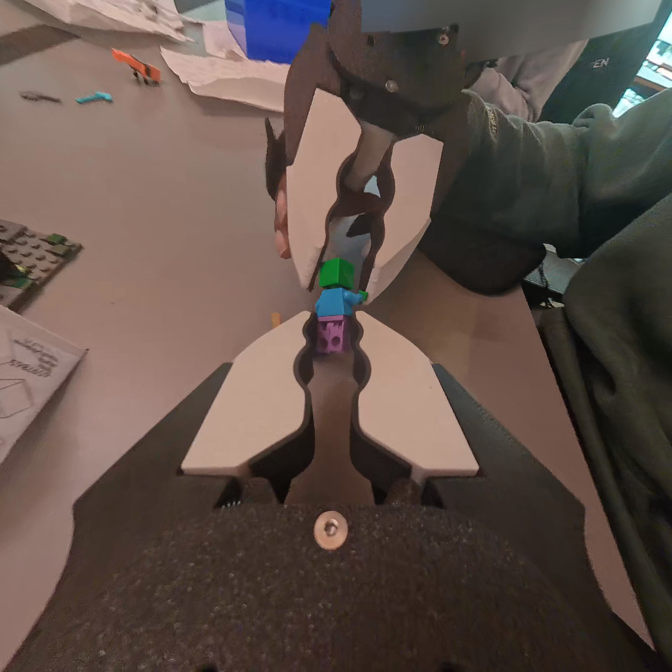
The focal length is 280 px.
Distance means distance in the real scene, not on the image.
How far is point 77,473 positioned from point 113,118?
341mm

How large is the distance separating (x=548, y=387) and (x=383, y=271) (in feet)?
0.618

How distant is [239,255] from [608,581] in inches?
12.39

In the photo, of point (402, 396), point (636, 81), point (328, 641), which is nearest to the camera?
point (328, 641)

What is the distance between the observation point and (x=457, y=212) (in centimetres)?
27.8

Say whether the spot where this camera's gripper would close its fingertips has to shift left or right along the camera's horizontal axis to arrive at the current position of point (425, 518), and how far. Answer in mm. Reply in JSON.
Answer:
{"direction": "right", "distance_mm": 17}

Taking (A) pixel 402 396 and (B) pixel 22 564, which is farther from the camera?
(B) pixel 22 564

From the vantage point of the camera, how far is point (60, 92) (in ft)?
0.945

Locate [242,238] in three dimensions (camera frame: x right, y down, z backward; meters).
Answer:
(-0.078, -0.082, -0.237)

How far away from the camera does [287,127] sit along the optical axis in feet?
0.425

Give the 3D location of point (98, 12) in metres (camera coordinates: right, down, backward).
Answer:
(-0.297, -0.405, -0.353)

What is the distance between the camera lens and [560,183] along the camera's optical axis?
0.247 meters

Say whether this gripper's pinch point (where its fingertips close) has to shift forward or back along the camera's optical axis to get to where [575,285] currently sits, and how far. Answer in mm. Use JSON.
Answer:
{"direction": "forward", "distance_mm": 95}

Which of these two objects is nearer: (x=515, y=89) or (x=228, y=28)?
(x=228, y=28)

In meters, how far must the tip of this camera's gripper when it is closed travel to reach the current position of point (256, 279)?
0.101

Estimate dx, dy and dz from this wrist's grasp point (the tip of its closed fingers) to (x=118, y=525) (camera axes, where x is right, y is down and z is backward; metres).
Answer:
(-0.039, 0.045, 0.091)

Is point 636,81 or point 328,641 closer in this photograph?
point 328,641

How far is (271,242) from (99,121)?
0.222 m

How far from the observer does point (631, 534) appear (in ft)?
0.568

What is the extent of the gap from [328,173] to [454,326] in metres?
0.165

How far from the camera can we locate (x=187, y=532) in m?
0.048

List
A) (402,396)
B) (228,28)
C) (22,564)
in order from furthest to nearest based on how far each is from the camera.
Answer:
(228,28), (22,564), (402,396)

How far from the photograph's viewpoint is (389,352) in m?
0.100

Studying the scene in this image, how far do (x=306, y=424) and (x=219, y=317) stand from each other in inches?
5.65

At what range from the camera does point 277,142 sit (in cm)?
15.0

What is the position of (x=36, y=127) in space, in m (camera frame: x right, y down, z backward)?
(-0.267, -0.186, -0.251)

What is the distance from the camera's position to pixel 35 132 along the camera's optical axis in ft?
0.811
